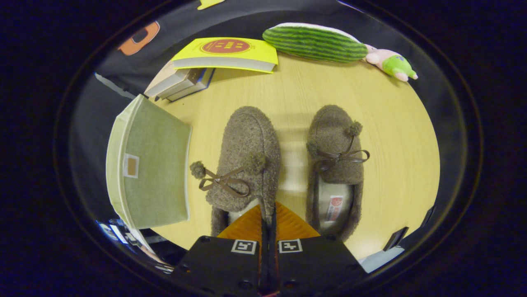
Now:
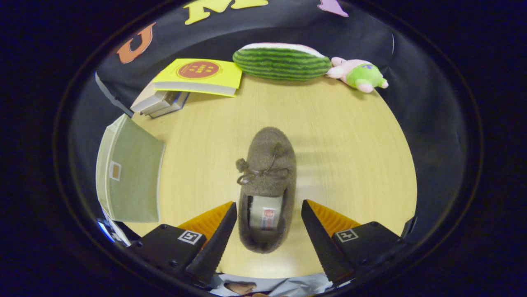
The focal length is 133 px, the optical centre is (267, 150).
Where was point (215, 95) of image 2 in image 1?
[248, 72]
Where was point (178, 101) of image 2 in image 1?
[203, 80]
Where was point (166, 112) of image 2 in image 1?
[189, 93]
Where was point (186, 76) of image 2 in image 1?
[214, 52]
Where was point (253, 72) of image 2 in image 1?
[292, 49]
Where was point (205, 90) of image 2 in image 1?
[238, 65]
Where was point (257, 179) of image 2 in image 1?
[338, 164]
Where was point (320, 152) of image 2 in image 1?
[373, 135]
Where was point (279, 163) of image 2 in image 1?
[354, 146]
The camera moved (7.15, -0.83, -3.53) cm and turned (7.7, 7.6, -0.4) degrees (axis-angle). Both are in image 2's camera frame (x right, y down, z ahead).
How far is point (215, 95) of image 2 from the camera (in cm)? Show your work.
In image 1: (248, 72)
Lens distortion: too large to triangulate
Depth by eye ~ 36.0 cm
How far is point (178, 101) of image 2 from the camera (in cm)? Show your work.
In image 1: (203, 80)
Lens distortion: too large to triangulate
Depth by eye ~ 34.2 cm
